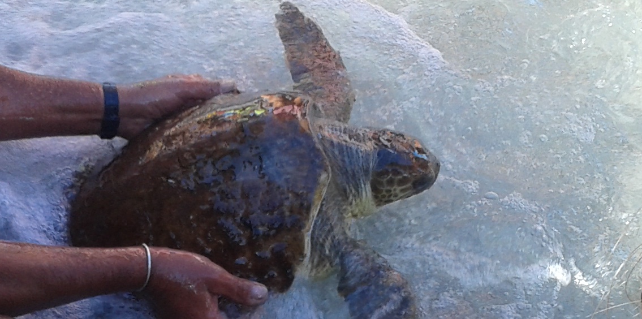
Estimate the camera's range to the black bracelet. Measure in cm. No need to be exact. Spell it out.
one hundred five centimetres

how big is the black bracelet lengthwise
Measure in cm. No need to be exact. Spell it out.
seven centimetres

